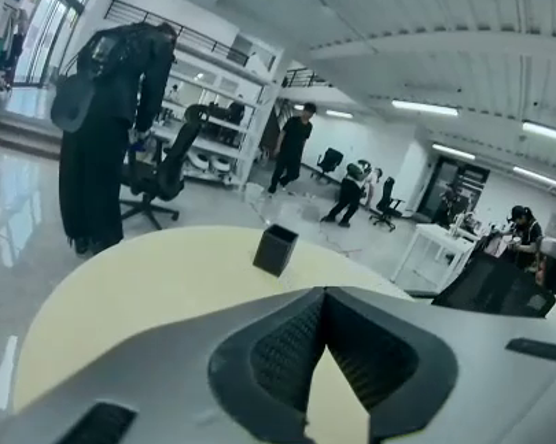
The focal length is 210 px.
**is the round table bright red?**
no, it's pale yellow

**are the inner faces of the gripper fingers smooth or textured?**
textured

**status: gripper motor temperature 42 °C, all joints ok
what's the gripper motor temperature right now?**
the gripper motor is at 42 °c.

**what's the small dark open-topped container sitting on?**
the round table

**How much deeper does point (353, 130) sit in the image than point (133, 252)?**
~4.16 meters.

